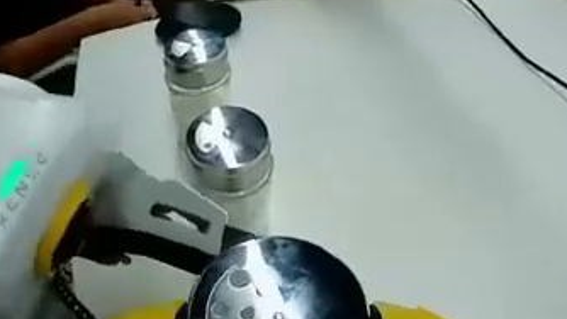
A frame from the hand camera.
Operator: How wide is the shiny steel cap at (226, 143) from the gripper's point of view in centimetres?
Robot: About 4.1 cm.
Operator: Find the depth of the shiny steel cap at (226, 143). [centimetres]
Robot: About 17.6 cm.
